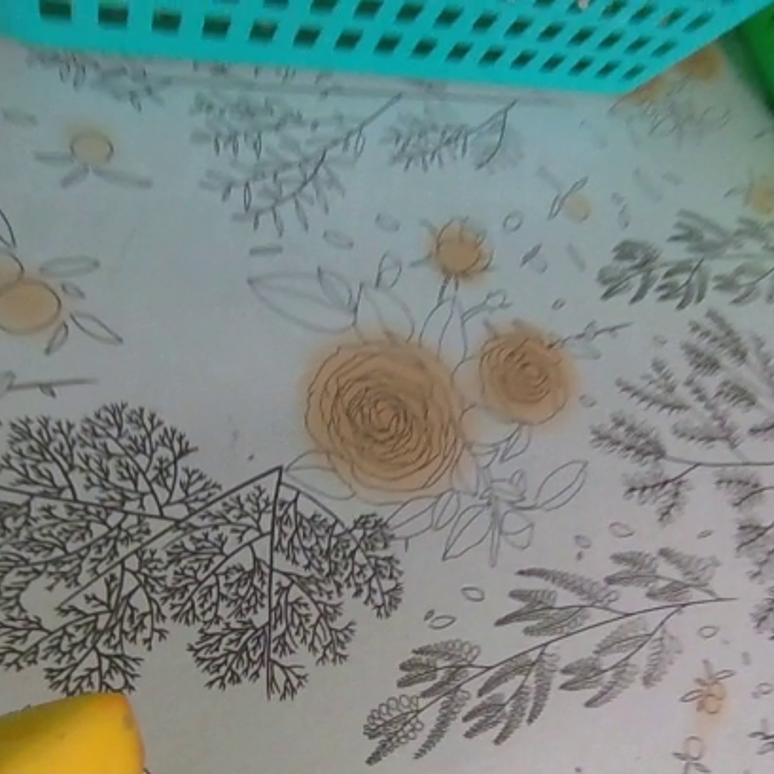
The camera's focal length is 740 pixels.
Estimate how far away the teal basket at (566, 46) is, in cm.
19.6
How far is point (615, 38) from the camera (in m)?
0.206
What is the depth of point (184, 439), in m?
0.153
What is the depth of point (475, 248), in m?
0.204
